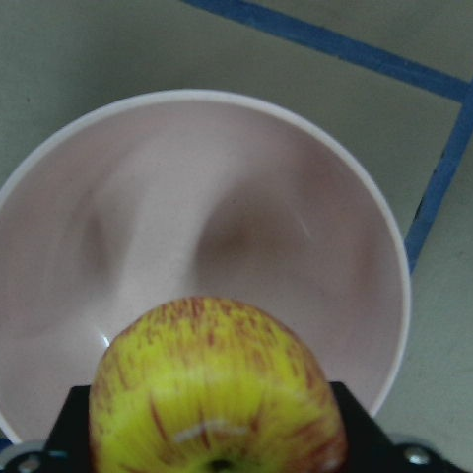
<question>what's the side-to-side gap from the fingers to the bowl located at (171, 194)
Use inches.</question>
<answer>left by 0.4 in</answer>
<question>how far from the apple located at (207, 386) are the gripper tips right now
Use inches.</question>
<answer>about 1.7 in</answer>
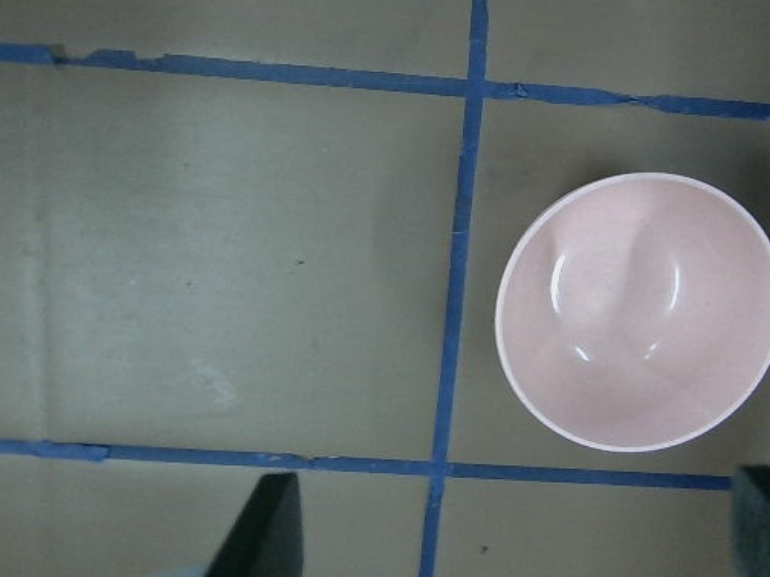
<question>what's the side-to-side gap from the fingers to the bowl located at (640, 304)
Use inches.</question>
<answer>right by 3.8 in</answer>
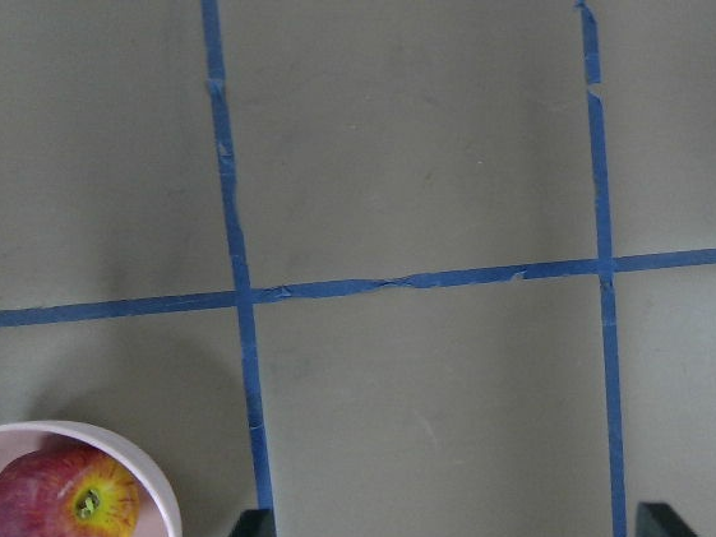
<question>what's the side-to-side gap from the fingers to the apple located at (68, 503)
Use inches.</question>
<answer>left by 7.6 in</answer>
